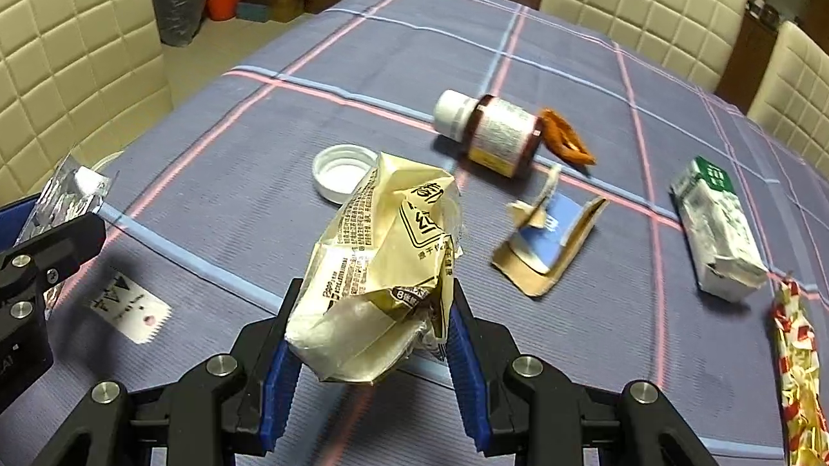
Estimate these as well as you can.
Input: Leaving out the nearer of the yellow snack wrapper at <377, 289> and the brown pill bottle at <496, 131> to the camera, is the brown pill bottle at <496, 131> the one left?
Output: yes
Input: For the yellow snack wrapper and the brown pill bottle at <496, 131> to be equally far from the camera by moving only the brown pill bottle at <496, 131>, should the brown pill bottle at <496, 131> go toward the camera or away from the camera?
Output: toward the camera
Input: Treating the image as a 2D array with row 0 at the bottom, is the yellow snack wrapper in a higher-numbered row than the white cap at <452, 111>?
Output: no
